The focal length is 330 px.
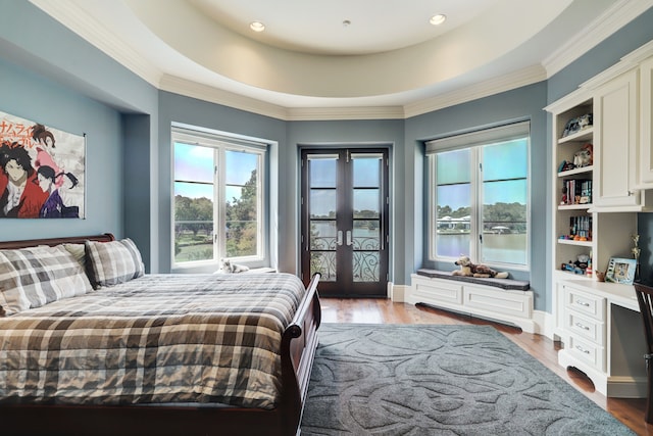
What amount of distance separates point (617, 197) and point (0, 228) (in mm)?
4511

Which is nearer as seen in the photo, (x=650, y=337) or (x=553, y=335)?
(x=650, y=337)

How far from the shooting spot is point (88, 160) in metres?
3.20

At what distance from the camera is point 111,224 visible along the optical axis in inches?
139

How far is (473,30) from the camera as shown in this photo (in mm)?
3648

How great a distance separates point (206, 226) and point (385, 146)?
2.93 m

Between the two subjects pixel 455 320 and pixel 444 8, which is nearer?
pixel 444 8

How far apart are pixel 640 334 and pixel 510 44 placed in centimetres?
270

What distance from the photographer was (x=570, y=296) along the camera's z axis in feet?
9.01

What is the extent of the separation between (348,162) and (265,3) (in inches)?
99.5

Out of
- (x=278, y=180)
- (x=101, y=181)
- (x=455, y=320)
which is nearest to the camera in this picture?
(x=101, y=181)

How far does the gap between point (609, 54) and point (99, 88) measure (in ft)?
14.4

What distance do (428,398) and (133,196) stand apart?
138 inches

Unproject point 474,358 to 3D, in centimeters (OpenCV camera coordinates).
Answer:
(132, 125, 296)

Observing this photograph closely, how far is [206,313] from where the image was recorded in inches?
73.3

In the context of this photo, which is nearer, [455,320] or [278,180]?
[455,320]

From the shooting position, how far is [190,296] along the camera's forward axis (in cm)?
233

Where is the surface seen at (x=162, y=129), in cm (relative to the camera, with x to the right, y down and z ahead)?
(-191, -104, 389)

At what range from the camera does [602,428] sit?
1.99m

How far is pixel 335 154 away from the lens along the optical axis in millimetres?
5301

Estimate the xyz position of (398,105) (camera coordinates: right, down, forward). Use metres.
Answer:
(1.06, -1.66, 4.92)

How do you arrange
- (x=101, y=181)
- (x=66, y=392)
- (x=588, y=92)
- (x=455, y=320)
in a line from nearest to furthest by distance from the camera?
1. (x=66, y=392)
2. (x=588, y=92)
3. (x=101, y=181)
4. (x=455, y=320)

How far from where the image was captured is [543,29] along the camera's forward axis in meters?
2.90
